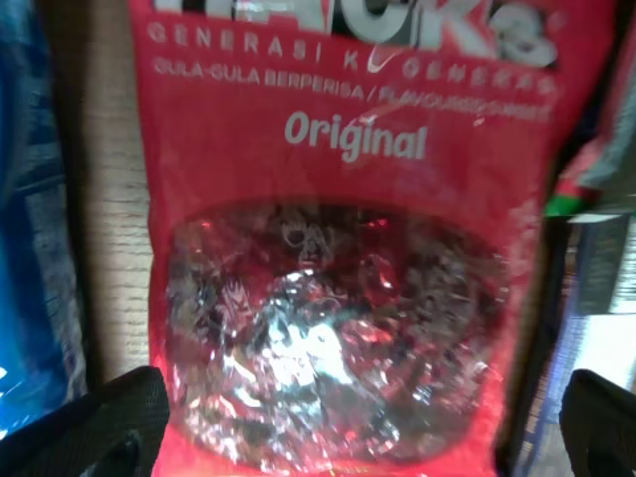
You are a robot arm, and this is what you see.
How far off is the surface at (590, 251) from whoever took this picture in centimetres? Roughly is fine. 11
How far off is the surface at (23, 408) from whoever took this picture in centimetres? Roughly is fine. 11
How far off is the surface at (228, 369) from whoever took this picture in centimetres? Roughly is fine. 11
How far off is the surface at (244, 72) from whoever took this picture in centimetres? Roughly is fine. 9
How far off is the surface at (195, 96) from whoever took this picture in centimetres? Roughly is fine. 9
How far off is the surface at (395, 233) from whoever took this picture in centimetres? Roughly is fine. 10
How far apart, point to point, are the surface at (590, 251) and the surface at (23, 408) in centimetres? Roughly is fine. 15
Straight-line distance, the surface at (228, 369) to the surface at (395, 233) in centimetres? Roughly is fine. 5
